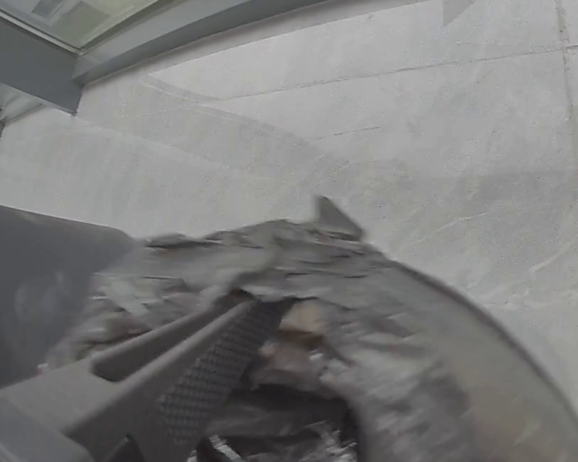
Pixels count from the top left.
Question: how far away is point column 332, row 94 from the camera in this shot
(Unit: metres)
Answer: 0.409

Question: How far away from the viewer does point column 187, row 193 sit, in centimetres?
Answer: 58.0

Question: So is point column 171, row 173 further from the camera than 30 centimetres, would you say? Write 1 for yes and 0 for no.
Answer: 1

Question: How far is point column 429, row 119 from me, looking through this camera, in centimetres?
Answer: 32.7

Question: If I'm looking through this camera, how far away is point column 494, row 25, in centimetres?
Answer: 27.7

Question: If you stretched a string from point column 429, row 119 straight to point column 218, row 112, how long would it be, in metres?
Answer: 0.334

